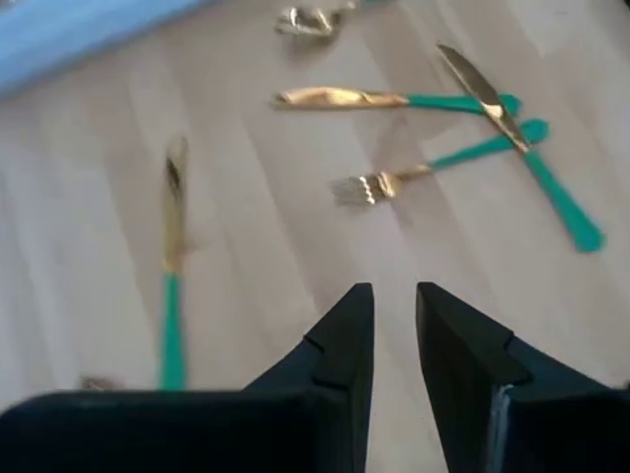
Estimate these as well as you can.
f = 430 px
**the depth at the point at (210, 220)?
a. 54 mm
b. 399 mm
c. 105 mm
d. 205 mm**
b.

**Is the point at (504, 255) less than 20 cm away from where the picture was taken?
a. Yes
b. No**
b.

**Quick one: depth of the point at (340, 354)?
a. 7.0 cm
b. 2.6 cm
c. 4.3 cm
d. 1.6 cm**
a.

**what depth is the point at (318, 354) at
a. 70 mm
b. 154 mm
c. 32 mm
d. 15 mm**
a.

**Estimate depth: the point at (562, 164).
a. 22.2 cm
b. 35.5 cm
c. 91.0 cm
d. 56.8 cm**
b.

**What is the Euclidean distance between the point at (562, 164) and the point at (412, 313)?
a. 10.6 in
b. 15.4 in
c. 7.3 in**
c.

